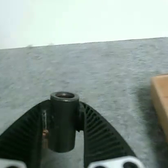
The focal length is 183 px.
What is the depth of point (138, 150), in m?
0.209
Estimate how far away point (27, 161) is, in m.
0.077
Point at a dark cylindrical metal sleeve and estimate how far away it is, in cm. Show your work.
Pixel: (62, 125)
Edges: (61, 152), (65, 92)
Size in pixels = sqrt((65 - 61)^2 + (152 - 92)^2) = 60 px
Actual size ≈ 3.9 cm
Depth = focal length * actual size / size in pixels = 183 * 3.9 / 60 = 11.9 cm
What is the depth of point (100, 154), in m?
0.081
